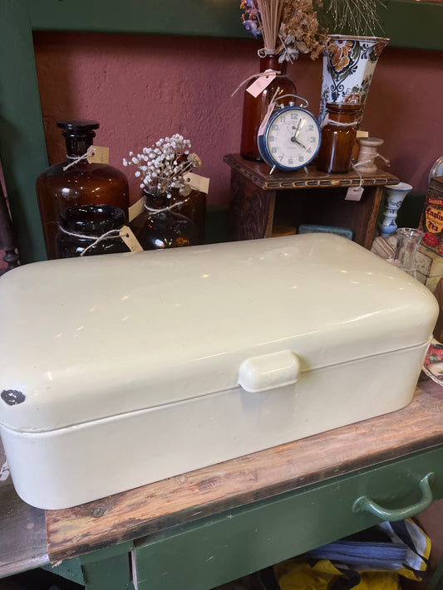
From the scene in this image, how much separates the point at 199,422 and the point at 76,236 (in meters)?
0.44

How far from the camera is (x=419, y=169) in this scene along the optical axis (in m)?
1.45

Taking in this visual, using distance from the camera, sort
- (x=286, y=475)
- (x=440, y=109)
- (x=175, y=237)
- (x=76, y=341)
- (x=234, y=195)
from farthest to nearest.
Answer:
(x=440, y=109)
(x=234, y=195)
(x=175, y=237)
(x=286, y=475)
(x=76, y=341)

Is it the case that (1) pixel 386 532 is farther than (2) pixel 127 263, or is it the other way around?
(1) pixel 386 532

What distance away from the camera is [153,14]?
961mm

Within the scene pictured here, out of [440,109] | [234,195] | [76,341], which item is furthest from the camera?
[440,109]

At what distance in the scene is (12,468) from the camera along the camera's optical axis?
551 mm

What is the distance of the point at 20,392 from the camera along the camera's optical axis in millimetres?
487

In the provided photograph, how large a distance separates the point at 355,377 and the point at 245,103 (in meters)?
0.72

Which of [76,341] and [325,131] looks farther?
[325,131]

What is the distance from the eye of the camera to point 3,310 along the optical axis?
1.89 ft

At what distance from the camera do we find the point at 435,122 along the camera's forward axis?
4.60 ft

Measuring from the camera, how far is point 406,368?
0.71 meters

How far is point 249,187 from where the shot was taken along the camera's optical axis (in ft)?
3.47

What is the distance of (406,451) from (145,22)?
99 cm

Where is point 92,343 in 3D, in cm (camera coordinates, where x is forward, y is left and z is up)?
(54, 16, -6)

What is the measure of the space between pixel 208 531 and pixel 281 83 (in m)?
0.90

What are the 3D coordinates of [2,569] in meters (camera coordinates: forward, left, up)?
(0.54, 0.27, -0.34)

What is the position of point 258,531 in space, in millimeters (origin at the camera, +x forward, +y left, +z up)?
(684, -57, -364)

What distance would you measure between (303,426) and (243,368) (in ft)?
0.58

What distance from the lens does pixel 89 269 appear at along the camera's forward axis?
27.1 inches

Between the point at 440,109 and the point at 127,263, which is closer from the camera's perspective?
the point at 127,263

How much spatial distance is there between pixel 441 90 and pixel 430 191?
47 cm
